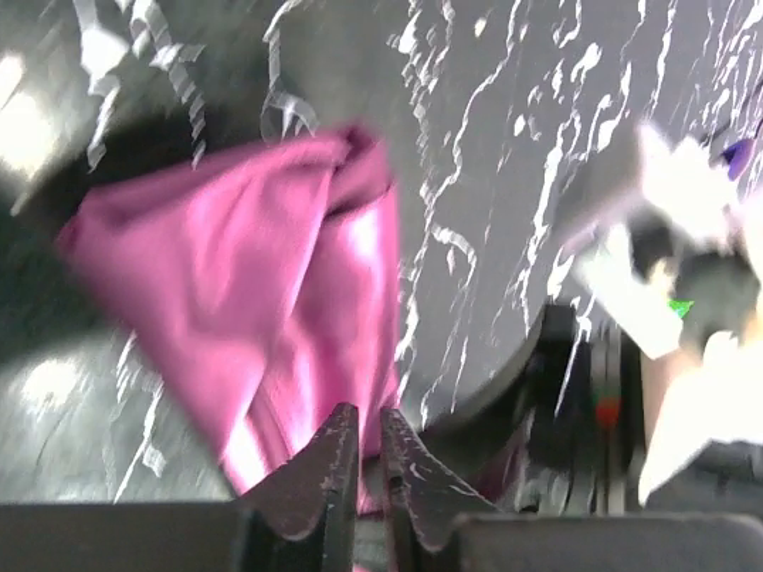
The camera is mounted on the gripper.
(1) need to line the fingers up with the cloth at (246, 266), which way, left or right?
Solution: Left.
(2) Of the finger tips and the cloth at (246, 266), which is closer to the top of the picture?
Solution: The cloth at (246, 266).
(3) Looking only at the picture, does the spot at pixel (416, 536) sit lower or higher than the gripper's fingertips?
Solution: Lower.
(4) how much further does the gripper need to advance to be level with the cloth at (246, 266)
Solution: 2.3 cm.
